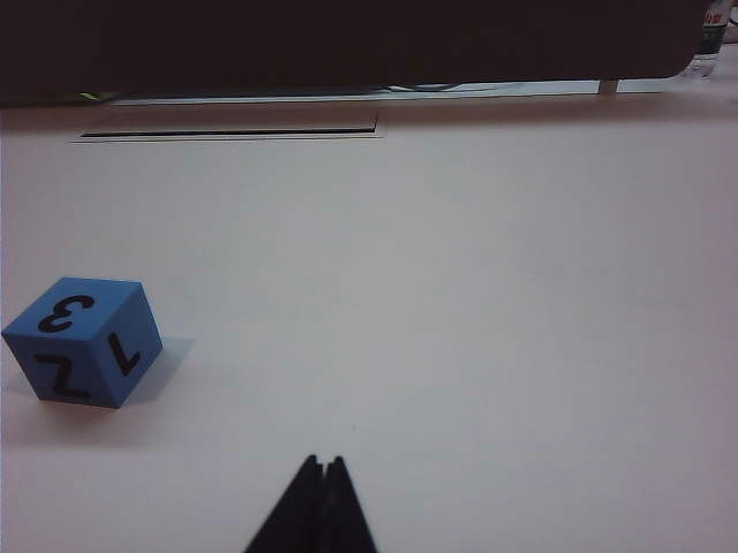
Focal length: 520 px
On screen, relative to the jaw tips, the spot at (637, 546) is lower.
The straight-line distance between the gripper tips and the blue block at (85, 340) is 20.6cm.
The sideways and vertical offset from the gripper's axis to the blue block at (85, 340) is 13.4cm to the left and 7.8cm down.
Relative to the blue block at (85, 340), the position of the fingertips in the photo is lower.
